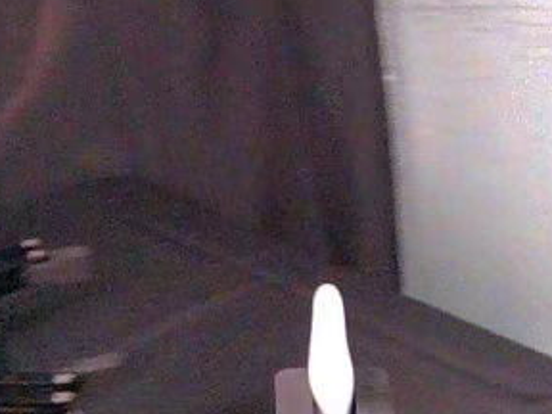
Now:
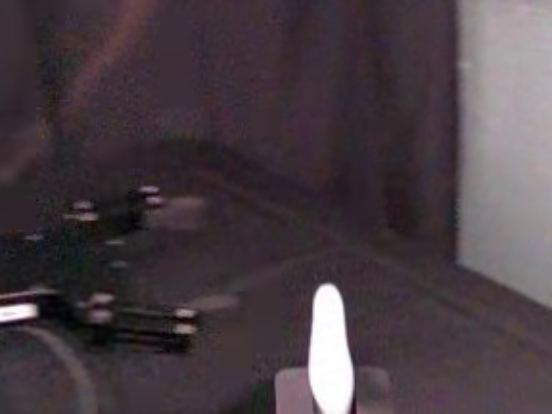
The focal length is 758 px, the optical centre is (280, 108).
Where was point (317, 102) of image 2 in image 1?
[242, 127]
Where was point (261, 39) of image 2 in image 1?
[179, 67]
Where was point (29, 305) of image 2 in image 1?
out of view
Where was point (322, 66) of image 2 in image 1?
[245, 89]
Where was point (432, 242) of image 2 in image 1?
[372, 261]
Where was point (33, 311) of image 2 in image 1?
out of view
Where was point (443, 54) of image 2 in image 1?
[366, 68]
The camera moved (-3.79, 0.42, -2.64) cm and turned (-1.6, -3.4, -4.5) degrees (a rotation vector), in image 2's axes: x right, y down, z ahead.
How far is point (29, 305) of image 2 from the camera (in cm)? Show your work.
In image 1: out of view, so can't triangulate
Depth ≈ 38.0 cm
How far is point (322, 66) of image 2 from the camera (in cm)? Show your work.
In image 1: (245, 89)
Lens distortion: small
Without the rotation = (245, 89) rotated by (1.6, 3.4, 4.5) degrees = (292, 67)
Disparity in x = 292 - 322 = -30 px
Pixels from centre = 292 - 280 = 12 px
Depth = (focal length * move right - pixels from centre * move ahead) / disparity = (758 * (-3.79) - 12 * (-2.64)) / (-30) = (-2872.82 - (-31.68)) / (-30) = -2841.14 / (-30) = 94.7 cm
